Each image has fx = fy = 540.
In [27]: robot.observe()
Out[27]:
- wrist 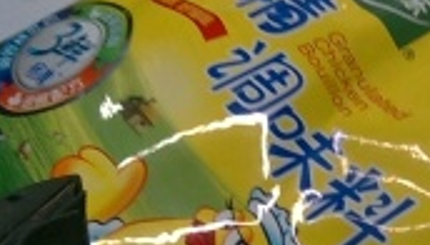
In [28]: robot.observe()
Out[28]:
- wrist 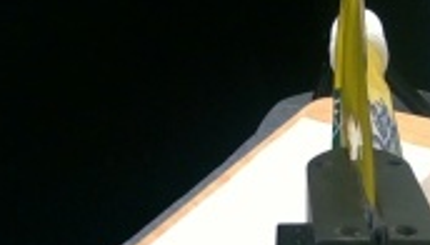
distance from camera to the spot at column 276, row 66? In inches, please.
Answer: The camera is 59.8 inches from the spot at column 276, row 66.
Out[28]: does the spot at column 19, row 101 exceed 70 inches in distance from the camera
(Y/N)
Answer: N
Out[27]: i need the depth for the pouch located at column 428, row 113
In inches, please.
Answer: Roughly 5.2 inches from the viewpoint.
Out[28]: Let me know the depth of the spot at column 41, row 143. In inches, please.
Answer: 47.0 inches from the camera.
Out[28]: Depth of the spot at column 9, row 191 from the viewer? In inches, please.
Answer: Roughly 46.5 inches.
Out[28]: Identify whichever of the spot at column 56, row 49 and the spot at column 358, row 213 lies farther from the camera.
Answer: Probably the spot at column 56, row 49.
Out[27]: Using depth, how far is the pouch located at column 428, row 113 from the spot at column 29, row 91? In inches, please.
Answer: Close to 4.0 inches.
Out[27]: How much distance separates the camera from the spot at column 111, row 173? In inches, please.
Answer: Around 5.0 inches.
